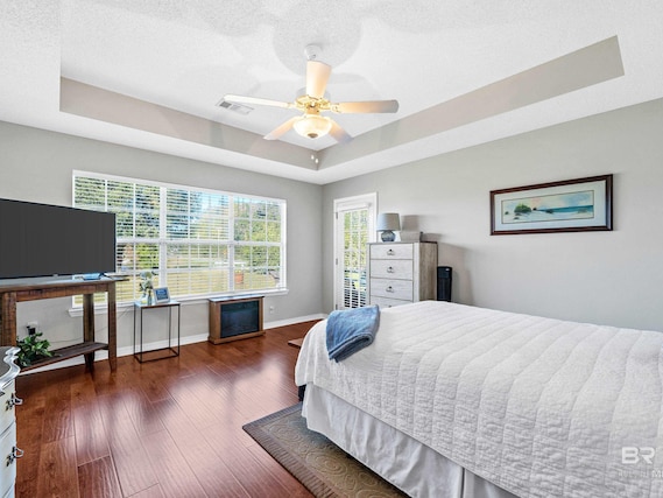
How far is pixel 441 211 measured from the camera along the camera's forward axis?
4180 mm

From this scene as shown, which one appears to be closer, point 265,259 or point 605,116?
point 605,116

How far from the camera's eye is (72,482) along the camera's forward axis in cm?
174

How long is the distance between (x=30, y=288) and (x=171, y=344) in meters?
1.76

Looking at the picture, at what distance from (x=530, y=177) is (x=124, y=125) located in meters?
4.10

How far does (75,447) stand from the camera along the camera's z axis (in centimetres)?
204

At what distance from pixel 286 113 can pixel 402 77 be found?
135cm

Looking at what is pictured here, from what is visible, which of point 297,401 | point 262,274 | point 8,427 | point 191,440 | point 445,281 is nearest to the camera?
point 8,427

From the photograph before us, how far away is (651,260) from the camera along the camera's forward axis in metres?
2.75

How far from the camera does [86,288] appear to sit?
309 cm

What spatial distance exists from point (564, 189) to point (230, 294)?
4.17m

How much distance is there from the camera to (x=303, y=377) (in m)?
2.19

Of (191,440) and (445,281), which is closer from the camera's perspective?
(191,440)

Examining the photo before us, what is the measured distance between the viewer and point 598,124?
299 cm

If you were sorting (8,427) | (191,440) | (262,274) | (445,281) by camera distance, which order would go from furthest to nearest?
(262,274) > (445,281) > (191,440) > (8,427)

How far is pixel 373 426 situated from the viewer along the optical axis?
5.88 ft

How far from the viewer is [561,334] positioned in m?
2.03

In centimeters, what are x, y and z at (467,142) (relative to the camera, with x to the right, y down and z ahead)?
(153, -119, 374)

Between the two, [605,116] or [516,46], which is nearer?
[516,46]

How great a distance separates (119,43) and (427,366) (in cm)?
297

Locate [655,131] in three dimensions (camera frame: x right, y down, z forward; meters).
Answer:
(2.63, -0.96, 2.73)

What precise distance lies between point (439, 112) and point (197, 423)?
3.53 meters

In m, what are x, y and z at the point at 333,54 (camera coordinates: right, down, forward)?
(0.02, -1.47, 2.50)
